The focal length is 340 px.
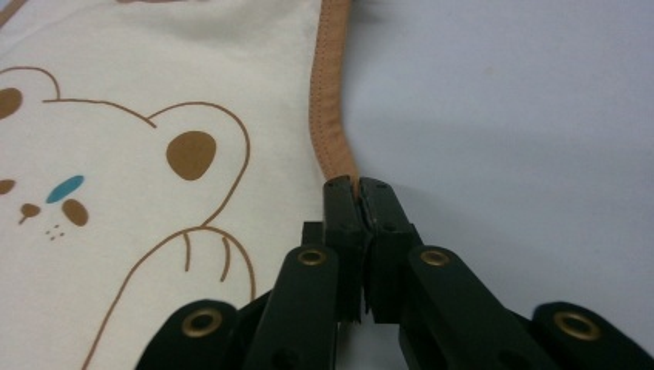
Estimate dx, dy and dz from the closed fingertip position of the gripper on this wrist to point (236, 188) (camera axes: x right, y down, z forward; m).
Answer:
(-0.042, -0.005, 0.013)

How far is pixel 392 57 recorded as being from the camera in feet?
0.464

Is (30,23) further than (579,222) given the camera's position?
Yes

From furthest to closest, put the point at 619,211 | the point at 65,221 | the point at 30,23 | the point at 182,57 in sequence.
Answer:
the point at 30,23
the point at 182,57
the point at 65,221
the point at 619,211

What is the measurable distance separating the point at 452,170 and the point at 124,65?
160mm

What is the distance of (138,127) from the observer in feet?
0.476

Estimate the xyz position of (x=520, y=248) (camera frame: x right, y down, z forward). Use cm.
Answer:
(6.0, 2.0, 10.3)

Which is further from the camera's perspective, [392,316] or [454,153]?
[454,153]

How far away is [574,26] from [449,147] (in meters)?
0.077

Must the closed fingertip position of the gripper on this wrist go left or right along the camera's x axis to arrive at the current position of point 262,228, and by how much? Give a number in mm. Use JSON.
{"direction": "left", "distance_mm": 31}

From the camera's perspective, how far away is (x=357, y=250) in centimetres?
7.5

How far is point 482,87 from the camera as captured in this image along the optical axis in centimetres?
12.9

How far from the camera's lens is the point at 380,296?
3.01 inches

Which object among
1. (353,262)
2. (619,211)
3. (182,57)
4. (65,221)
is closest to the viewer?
(353,262)

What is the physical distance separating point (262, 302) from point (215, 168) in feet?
0.248

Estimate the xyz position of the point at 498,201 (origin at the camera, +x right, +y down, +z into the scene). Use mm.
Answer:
(57, 6, 110)

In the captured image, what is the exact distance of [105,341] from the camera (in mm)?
108

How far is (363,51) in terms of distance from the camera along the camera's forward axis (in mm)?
144

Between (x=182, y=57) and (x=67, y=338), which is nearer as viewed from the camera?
(x=67, y=338)

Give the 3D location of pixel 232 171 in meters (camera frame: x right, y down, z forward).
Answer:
(-0.036, -0.005, 0.129)

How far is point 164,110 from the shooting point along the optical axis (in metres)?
0.147

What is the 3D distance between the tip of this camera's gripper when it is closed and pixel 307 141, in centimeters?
3.0

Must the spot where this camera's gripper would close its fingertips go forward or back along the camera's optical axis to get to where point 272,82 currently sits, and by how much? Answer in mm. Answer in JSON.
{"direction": "forward", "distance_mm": 32}

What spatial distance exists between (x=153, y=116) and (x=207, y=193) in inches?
1.96

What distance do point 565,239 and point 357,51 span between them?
0.342 feet

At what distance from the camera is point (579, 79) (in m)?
0.125

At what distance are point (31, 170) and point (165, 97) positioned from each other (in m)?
0.064
